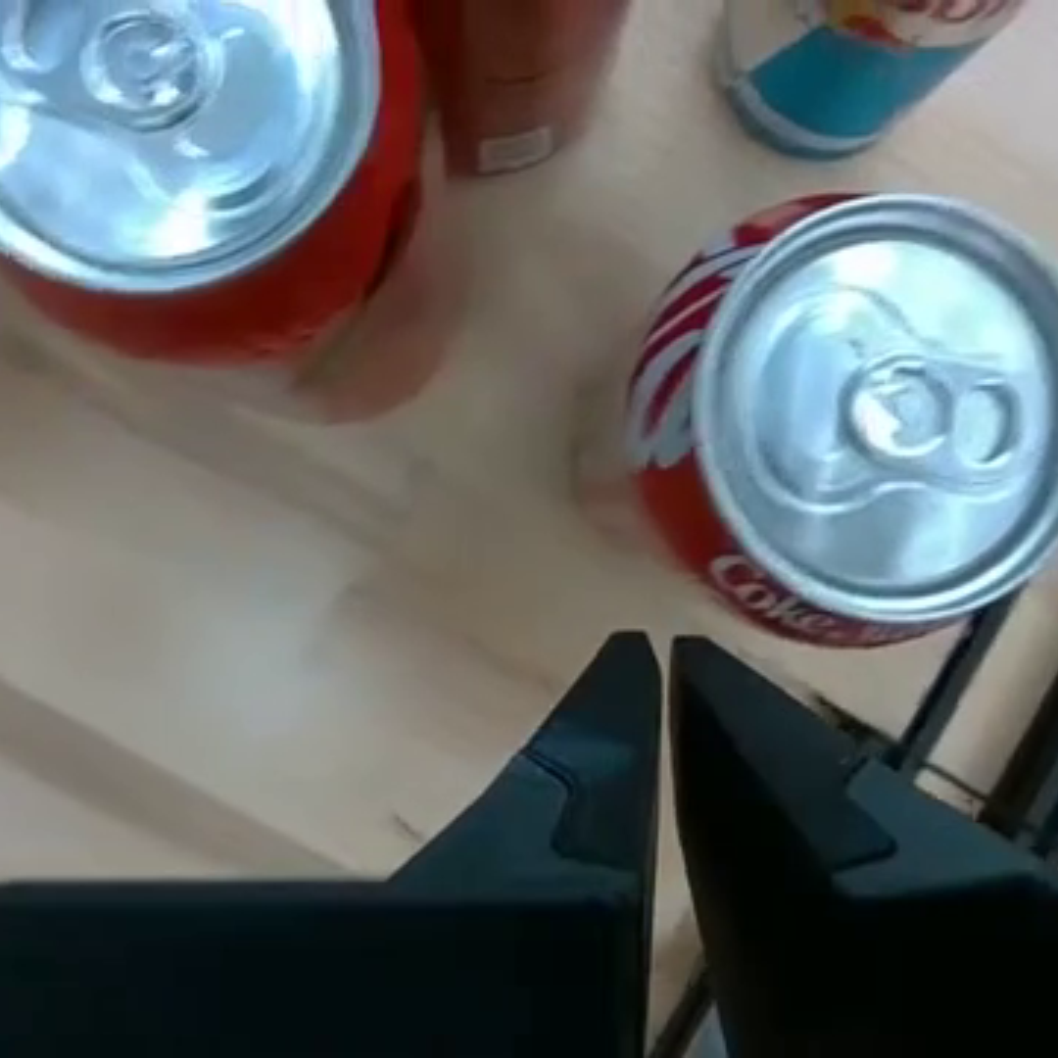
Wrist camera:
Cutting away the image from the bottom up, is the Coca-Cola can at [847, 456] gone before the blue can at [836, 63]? Yes
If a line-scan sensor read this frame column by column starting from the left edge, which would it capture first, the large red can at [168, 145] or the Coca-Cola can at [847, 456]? The large red can
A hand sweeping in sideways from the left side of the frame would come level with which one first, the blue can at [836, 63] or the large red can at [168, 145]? The large red can
